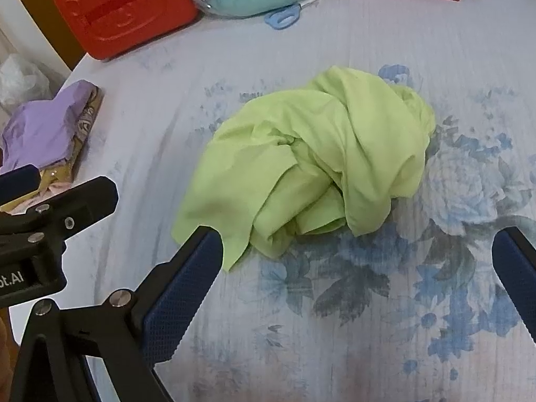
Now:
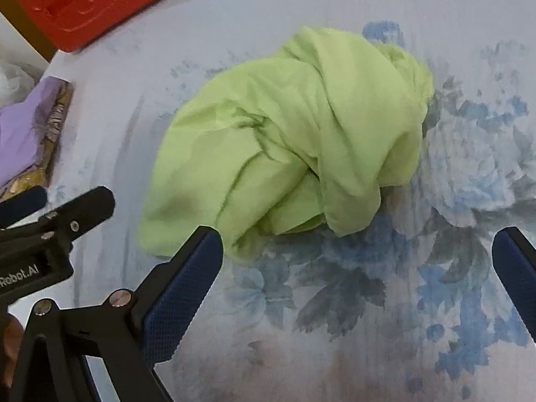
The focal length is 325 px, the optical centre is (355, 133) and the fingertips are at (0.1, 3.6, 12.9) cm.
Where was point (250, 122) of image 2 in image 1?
[284, 140]
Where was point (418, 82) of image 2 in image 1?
[423, 119]
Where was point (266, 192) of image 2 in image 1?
[297, 199]
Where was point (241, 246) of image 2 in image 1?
[274, 241]
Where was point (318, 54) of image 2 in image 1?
[344, 90]
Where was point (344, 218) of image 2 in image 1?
[362, 221]
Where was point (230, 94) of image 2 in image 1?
[267, 117]
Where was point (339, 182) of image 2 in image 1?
[361, 192]
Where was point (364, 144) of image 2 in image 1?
[381, 164]
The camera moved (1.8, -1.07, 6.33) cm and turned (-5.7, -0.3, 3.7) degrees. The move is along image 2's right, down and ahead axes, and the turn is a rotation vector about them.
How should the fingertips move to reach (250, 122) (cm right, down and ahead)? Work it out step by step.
Match in image 1: (284, 140)
Lens distortion: too large to triangulate
Depth ≈ 26.0 cm
Right of the camera ≈ -8.7 cm
Down from the camera ≈ -1.0 cm
Offset = (right, down, depth) − fingertips = (-8.7, -1.0, 26.0) − (0.1, 3.6, 12.9) = (-8.8, -4.6, 13.1) cm
Between the fingers? no
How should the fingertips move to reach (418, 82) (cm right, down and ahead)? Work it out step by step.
Match in image 1: (423, 119)
Lens distortion: small
Corrected for the turn = (423, 119) rotated by (5.7, 0.3, -3.7) degrees = (423, 82)
Disparity in x = 423 − 418 = 5 px, too small to triangulate
Depth ≈ 27.7 cm
Right of the camera ≈ 5.5 cm
Down from the camera ≈ -4.5 cm
Offset = (right, down, depth) − fingertips = (5.5, -4.5, 27.7) − (0.1, 3.6, 12.9) = (5.4, -8.1, 14.8) cm
Between the fingers? no
